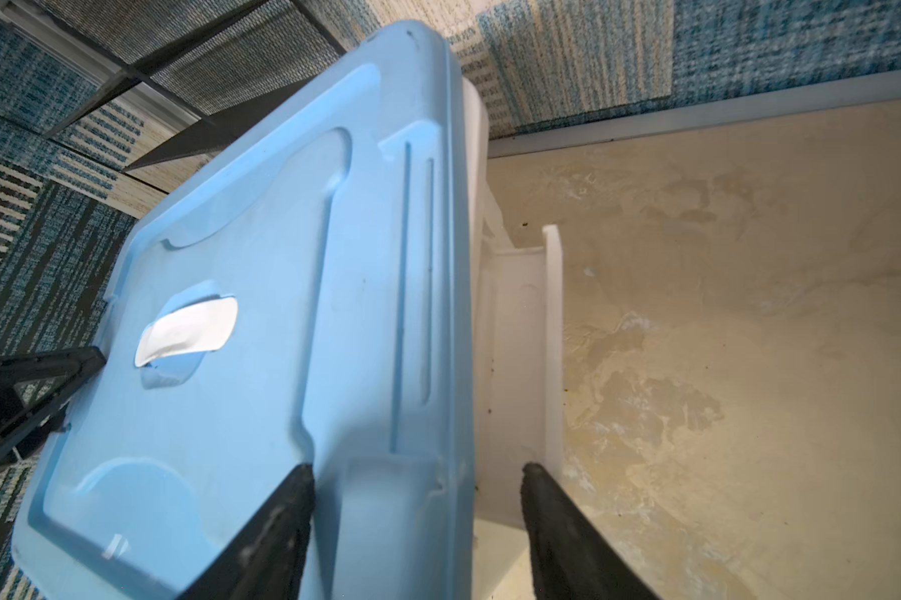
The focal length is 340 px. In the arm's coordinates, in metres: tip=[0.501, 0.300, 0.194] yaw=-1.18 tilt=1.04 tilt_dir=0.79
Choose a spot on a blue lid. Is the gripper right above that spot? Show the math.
Blue lid: pixel (316, 226)
Going straight down, the gripper lands at: (416, 489)
Offset right in the picture ≈ -0.036 m
Offset up in the picture ≈ 0.088 m
Picture right, in the arm's axes = (cos(yaw), sin(yaw)) = (cos(-1.18), sin(-1.18)) = (0.381, -0.925)
Picture up, in the arm's axes = (-sin(yaw), cos(yaw)) = (0.925, 0.381)
Move = offset right × picture right + offset up × picture up = -0.036 × (0.381, -0.925) + 0.088 × (0.925, 0.381) = (0.068, 0.067) m
Target = tip + move = (0.501, 0.300) + (0.068, 0.067) = (0.569, 0.367) m
Length of the move = √(0.068² + 0.067²) = 0.095 m
Lined up (within 0.02 m)? 0.095 ≥ 0.02, so no
